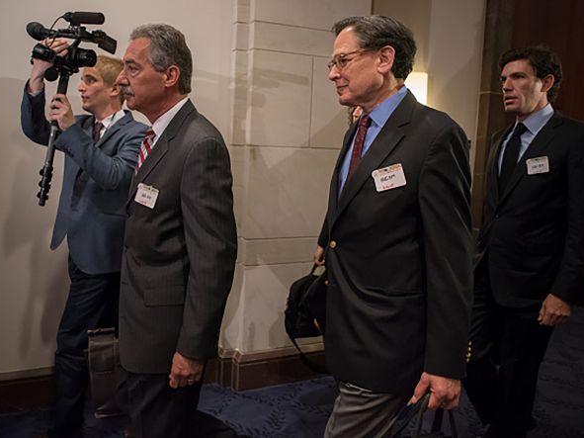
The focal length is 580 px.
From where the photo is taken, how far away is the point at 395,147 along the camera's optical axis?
1.59 meters

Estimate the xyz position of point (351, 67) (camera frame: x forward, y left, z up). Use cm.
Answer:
(167, -17, 43)

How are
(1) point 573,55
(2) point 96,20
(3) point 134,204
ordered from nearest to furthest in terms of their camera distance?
1. (3) point 134,204
2. (2) point 96,20
3. (1) point 573,55

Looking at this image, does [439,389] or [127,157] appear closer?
[439,389]

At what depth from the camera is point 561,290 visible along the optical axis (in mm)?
2349

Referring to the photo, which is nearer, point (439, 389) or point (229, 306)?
point (439, 389)

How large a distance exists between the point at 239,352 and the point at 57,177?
1338 millimetres

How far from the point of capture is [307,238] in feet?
11.0

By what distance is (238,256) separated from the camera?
10.5 feet

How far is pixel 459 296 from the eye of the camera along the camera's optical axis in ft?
4.96

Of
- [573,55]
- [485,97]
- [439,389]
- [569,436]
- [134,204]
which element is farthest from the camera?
[573,55]

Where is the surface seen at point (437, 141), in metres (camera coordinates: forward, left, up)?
(1.52, -0.38, 0.20)

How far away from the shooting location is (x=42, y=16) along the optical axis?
2711mm

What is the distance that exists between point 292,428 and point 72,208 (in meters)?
1.48

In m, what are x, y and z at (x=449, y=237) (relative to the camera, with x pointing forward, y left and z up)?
(1.50, -0.40, -0.05)

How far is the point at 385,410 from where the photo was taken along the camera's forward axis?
1652 millimetres

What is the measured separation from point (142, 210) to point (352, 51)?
2.59 feet

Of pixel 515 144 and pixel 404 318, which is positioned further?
pixel 515 144

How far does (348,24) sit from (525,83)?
1.26m

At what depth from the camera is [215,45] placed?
310 centimetres

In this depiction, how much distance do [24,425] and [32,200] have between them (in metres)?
1.07

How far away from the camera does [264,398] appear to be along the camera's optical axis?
319 centimetres

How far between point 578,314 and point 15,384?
4531 mm
